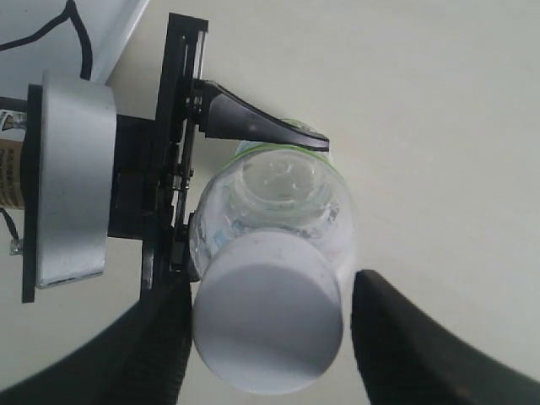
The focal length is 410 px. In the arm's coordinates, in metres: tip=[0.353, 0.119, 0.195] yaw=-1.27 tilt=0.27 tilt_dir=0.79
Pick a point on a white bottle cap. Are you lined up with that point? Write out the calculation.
White bottle cap: pixel (268, 316)
Spot straight below the gripper: (274, 302)
Gap right in the picture ≈ 0.000 m
Gap up in the picture ≈ 0.003 m
Picture right, in the arm's axes = (cos(yaw), sin(yaw)) = (cos(-1.27), sin(-1.27)) = (0.296, -0.955)
Picture up, in the arm's axes = (-sin(yaw), cos(yaw)) = (0.955, 0.296)
Move = gap right × picture right + gap up × picture up = 0.000 × (0.296, -0.955) + 0.003 × (0.955, 0.296) = (0.003, 0.001) m
New position = tip + move = (0.353, 0.119) + (0.003, 0.001) = (0.356, 0.120) m
Distance to move = √(0.003² + 0.001²) = 0.003 m
Lined up (within 0.02 m)? 0.003 < 0.02, so yes
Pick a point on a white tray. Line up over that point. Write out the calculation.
White tray: pixel (110, 20)
Spot straight below the gripper: (274, 302)
Gap right in the picture ≈ -0.160 m
Gap up in the picture ≈ 0.138 m
Picture right, in the arm's axes = (cos(yaw), sin(yaw)) = (cos(-1.27), sin(-1.27)) = (0.296, -0.955)
Picture up, in the arm's axes = (-sin(yaw), cos(yaw)) = (0.955, 0.296)
Move = gap right × picture right + gap up × picture up = -0.160 × (0.296, -0.955) + 0.138 × (0.955, 0.296) = (0.084, 0.194) m
New position = tip + move = (0.353, 0.119) + (0.084, 0.194) = (0.437, 0.313) m
Distance to move = √(0.084² + 0.194²) = 0.211 m
Lined up before the move (within 0.02 m)? 0.211 ≥ 0.02, so no
